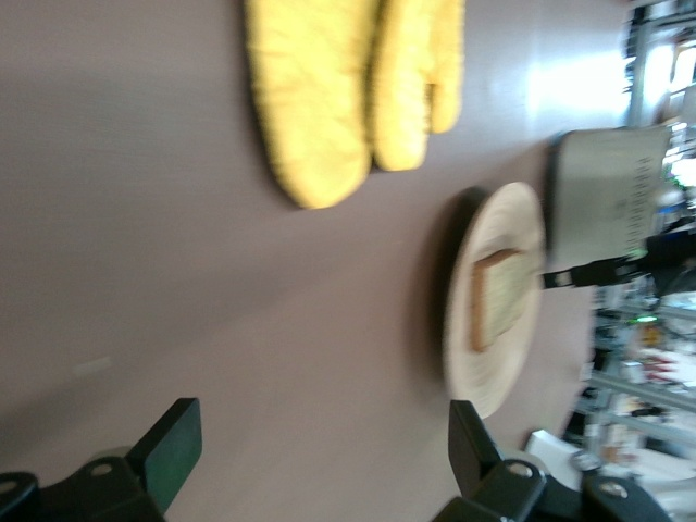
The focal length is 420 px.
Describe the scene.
A slice of bread sits on a pale round plate on a brownish table, with a yellow oven mitt and a boxy, light-colored object nearby. Two dark gripper fingers are at the edge of the view. The background is a blurry, cluttered room with metal frames and bright lights.
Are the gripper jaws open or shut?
Open
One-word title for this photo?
Bread
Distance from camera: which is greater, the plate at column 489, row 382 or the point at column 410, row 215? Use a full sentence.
Seen from the camera, of the plate at column 489, row 382 and the point at column 410, row 215 the further one is the plate at column 489, row 382.
